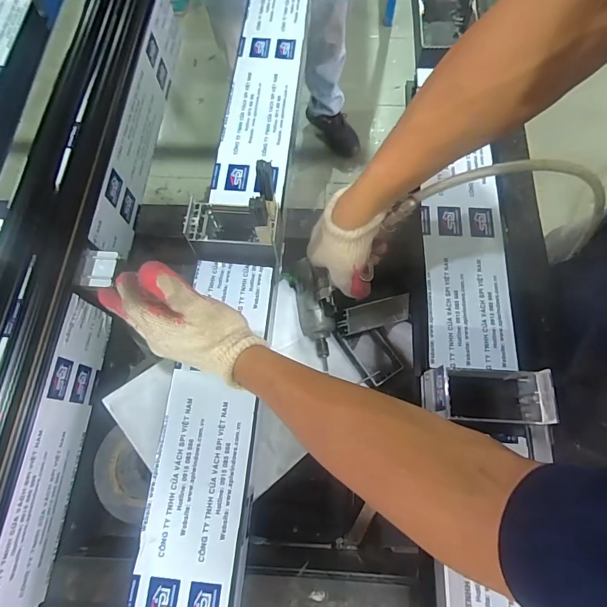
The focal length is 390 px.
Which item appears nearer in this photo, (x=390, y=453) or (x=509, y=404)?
(x=390, y=453)

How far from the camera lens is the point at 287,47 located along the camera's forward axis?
2.034 ft

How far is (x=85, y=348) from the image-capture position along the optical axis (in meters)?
0.468

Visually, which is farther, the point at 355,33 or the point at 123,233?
the point at 355,33

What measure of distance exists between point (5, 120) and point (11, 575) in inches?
27.36

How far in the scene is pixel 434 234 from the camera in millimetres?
501

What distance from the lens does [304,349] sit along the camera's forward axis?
56.2 cm

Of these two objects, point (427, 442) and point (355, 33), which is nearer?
point (427, 442)

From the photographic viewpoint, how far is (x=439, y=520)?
0.229 m

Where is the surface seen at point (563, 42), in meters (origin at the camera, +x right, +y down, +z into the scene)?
(0.175, -0.176, 0.264)

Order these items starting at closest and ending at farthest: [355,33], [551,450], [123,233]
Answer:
[551,450] → [123,233] → [355,33]

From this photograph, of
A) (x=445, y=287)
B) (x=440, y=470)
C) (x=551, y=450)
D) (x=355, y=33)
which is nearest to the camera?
(x=440, y=470)

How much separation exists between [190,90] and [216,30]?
31.03 inches

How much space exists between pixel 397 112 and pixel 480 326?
152.6 cm

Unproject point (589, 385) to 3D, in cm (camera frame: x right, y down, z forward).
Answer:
(28.5, 8.2, 39.1)

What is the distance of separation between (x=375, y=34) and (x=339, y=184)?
862mm

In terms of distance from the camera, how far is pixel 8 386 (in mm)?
402

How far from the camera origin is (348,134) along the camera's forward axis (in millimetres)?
1562

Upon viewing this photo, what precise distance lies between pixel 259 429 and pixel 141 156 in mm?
429

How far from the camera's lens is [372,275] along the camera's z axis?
48.2cm

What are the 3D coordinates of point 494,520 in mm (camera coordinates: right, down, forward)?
(101, 114, 207)

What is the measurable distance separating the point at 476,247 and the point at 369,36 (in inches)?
69.88

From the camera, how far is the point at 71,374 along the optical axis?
0.444 meters
